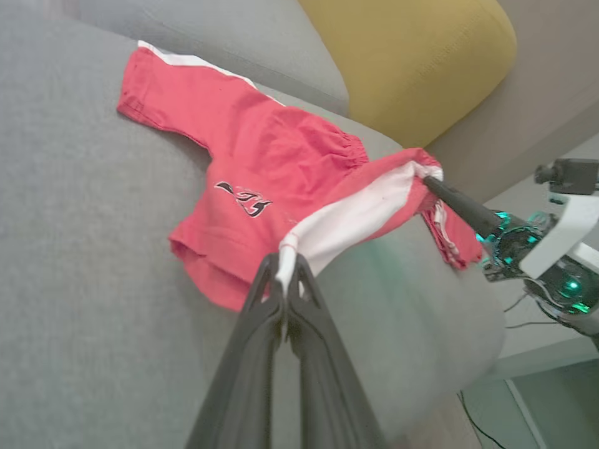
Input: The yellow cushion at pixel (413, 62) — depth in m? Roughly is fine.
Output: ~0.74 m.
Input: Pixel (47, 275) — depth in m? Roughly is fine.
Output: ~0.17 m.
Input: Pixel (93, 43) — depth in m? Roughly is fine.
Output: ~0.32 m.
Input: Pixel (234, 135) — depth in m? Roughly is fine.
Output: ~0.29 m.
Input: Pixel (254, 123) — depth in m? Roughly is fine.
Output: ~0.31 m.
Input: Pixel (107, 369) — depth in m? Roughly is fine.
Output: ~0.17 m.
